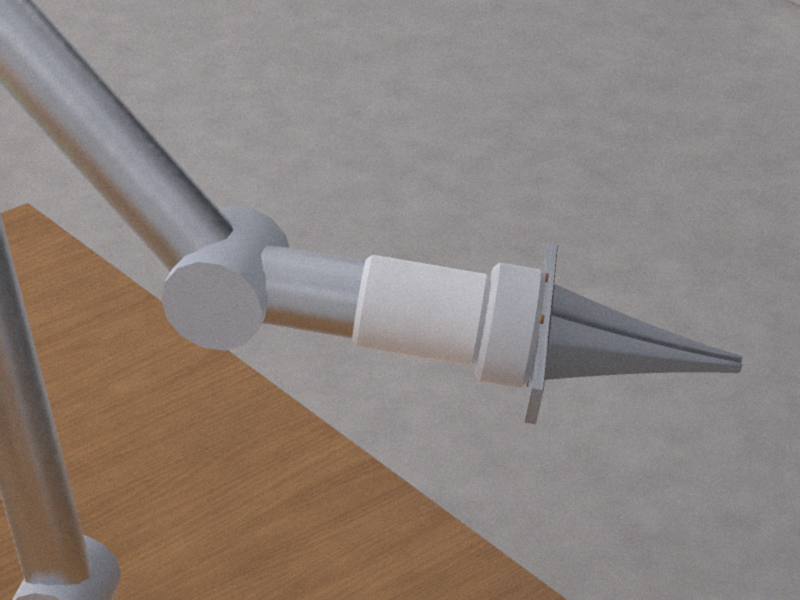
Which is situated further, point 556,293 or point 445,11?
point 445,11

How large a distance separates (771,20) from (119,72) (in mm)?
1169

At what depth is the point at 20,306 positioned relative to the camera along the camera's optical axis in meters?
1.190

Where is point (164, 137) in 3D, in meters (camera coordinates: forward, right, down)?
(3.417, -0.380, -0.262)

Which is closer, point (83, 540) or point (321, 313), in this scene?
point (321, 313)

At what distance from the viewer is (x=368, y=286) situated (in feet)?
3.557

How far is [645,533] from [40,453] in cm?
146.8

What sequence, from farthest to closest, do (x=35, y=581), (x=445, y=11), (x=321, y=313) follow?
(x=445, y=11), (x=35, y=581), (x=321, y=313)

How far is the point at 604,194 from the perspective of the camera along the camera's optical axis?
3279 mm

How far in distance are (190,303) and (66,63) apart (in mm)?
137

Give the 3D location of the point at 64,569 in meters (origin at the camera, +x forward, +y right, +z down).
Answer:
(1.269, -0.201, 0.162)

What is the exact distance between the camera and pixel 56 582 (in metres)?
1.272

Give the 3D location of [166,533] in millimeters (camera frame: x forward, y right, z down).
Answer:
(1515, -167, 167)

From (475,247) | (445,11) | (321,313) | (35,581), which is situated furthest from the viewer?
(445,11)

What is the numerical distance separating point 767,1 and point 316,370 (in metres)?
1.424

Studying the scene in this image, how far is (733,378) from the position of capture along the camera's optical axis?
2.868 meters

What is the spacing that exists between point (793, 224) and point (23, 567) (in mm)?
2121

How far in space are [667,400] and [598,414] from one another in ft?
0.329

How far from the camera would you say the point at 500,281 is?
3.555 ft

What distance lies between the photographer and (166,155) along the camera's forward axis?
108.8 centimetres

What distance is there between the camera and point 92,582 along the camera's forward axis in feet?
4.227

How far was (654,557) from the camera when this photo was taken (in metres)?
2.553

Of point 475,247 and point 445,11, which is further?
point 445,11
